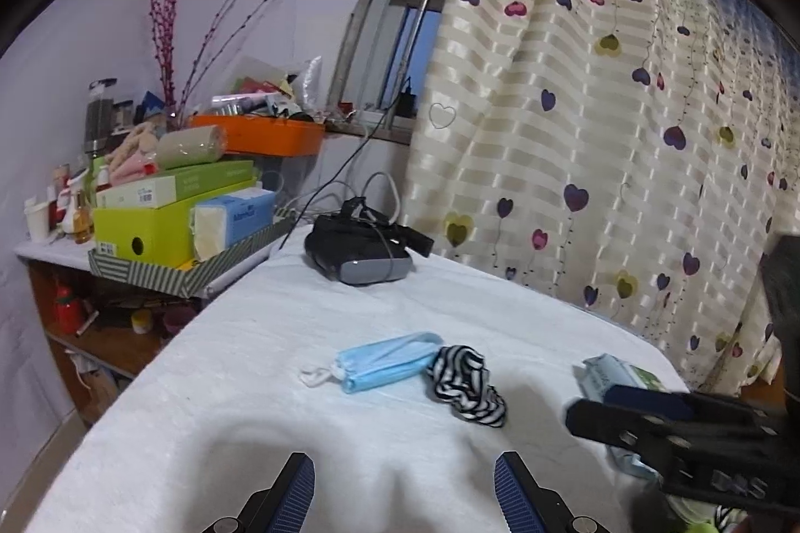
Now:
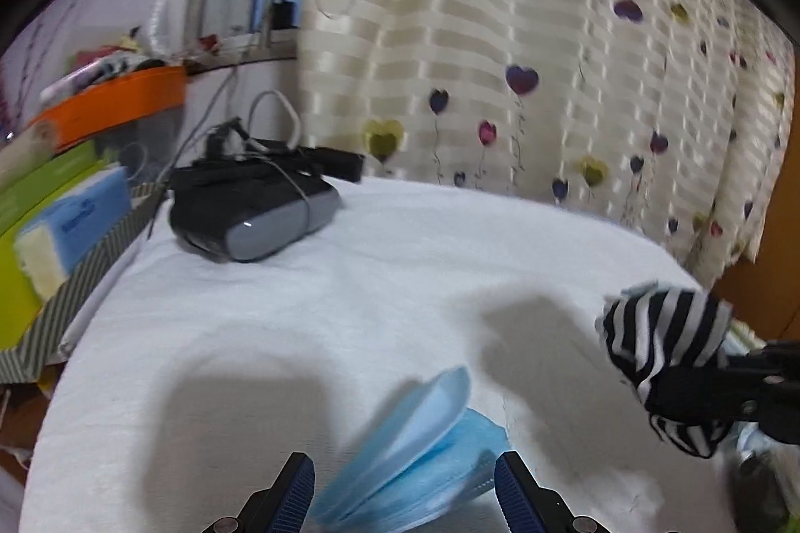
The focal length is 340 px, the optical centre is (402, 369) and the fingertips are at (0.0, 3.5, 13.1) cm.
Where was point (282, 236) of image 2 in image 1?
[372, 277]
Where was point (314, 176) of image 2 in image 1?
[400, 245]
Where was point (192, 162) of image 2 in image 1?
[330, 213]
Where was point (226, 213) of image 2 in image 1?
[343, 251]
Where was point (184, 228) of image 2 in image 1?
[314, 251]
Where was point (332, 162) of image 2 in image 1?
[412, 239]
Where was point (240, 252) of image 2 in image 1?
[346, 277]
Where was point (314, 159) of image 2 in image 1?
[402, 234]
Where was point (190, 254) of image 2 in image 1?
[310, 268]
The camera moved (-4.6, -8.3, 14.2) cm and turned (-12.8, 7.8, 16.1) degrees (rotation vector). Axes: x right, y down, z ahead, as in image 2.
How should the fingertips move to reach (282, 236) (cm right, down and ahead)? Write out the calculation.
Same point in image 1: (372, 277)
Lens distortion: too large to triangulate
Estimated depth ≈ 23.2 cm
Right of the camera ≈ -9.1 cm
Down from the camera ≈ -10.1 cm
From the fingertips = (right, down, depth) − fingertips = (-9.1, -10.1, 23.2) − (0.0, 3.5, 13.1) = (-9.1, -13.6, 10.1) cm
Is that point where the fingertips would close? no
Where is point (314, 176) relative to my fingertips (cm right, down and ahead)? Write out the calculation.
Same point in image 1: (400, 245)
Lens distortion: too large to triangulate
Estimated depth ≈ 25.0 cm
Right of the camera ≈ -7.6 cm
Down from the camera ≈ -16.6 cm
From the fingertips = (right, down, depth) − fingertips = (-7.6, -16.6, 25.0) − (0.0, 3.5, 13.1) = (-7.6, -20.1, 11.9) cm
Is that point where the fingertips would close? no
